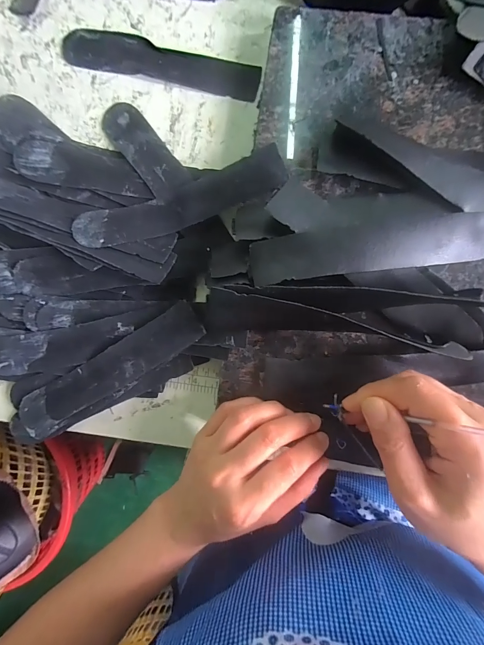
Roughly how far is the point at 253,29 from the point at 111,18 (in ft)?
0.428

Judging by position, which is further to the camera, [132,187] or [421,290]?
[132,187]

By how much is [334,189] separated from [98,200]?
20.6cm

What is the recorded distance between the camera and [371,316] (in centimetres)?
25.8

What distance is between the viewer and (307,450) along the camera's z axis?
0.745ft

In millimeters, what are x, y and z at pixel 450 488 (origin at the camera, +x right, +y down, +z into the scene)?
(119, 95, 181)

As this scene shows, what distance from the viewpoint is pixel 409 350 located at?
25.0 cm

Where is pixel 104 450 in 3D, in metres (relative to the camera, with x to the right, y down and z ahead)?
(-0.457, 0.426, 1.057)

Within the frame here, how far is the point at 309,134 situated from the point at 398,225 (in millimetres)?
106

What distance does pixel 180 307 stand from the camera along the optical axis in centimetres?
26.4

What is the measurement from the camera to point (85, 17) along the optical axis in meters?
0.294

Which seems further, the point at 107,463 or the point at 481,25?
the point at 107,463

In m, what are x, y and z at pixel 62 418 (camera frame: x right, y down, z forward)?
(-0.160, 0.086, 0.284)

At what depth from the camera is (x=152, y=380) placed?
11.05 inches

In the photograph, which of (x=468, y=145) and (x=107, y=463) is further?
(x=107, y=463)

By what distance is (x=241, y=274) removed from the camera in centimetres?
24.4

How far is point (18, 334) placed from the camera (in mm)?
282

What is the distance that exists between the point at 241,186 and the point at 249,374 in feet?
0.515

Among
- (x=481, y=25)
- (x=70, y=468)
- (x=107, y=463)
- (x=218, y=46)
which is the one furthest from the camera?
(x=107, y=463)

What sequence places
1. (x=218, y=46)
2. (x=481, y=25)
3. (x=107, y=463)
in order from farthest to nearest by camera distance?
(x=107, y=463) → (x=218, y=46) → (x=481, y=25)

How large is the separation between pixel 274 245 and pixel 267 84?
0.139 meters

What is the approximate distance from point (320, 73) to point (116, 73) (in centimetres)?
18.4

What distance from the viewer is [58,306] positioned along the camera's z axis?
280 millimetres
